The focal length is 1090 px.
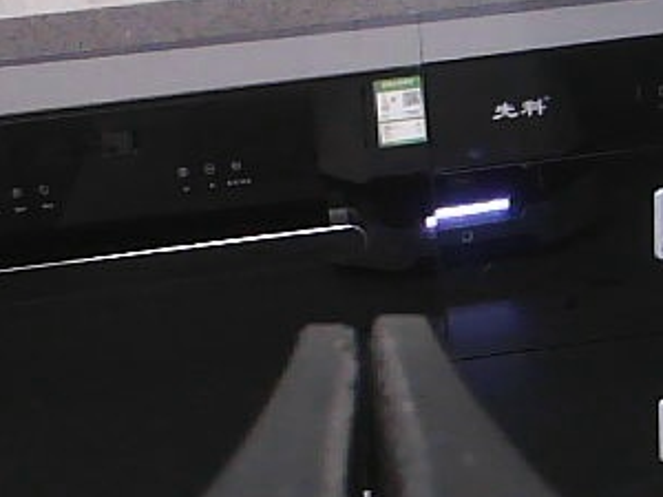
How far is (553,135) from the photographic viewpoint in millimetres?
1022

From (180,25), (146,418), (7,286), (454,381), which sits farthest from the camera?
(146,418)

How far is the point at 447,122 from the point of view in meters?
1.011

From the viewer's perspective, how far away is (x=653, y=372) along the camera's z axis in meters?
1.147

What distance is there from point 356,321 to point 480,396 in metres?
0.159

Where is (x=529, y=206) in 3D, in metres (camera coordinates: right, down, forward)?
(0.191, -0.040, 1.055)

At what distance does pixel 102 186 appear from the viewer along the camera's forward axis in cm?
102.0

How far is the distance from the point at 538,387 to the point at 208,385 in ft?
1.101

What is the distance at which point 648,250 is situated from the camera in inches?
42.62

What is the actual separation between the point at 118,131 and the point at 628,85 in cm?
47.3

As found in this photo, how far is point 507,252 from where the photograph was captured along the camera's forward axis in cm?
107.5

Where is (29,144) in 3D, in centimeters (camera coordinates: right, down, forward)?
(-27.3, -9.4, 99.7)

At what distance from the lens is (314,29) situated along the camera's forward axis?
0.960 metres

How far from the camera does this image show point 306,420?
0.095m

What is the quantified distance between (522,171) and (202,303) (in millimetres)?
333

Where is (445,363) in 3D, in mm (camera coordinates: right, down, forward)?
(11, 11, 105)

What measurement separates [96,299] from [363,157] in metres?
0.288

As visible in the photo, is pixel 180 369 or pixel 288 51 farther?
pixel 180 369

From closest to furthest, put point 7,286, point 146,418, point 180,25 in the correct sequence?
point 180,25 < point 7,286 < point 146,418

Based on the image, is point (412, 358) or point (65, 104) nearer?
point (412, 358)

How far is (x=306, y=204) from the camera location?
1.040m

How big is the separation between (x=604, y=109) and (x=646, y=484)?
1.437 ft

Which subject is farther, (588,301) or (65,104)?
(588,301)
